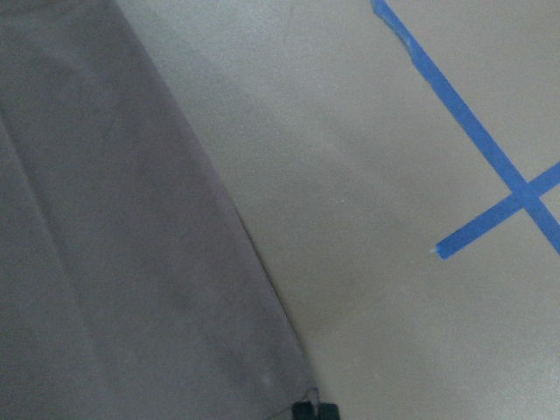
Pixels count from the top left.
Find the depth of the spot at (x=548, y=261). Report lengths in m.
0.225 m.
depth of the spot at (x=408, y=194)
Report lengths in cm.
Roughly 23.8 cm.
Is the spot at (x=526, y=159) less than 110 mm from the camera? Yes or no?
no
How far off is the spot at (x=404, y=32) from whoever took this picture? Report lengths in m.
It's roughly 0.249 m from the lens.
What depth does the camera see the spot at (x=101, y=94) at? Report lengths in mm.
About 253 mm.
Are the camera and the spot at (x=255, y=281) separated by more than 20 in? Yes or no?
no
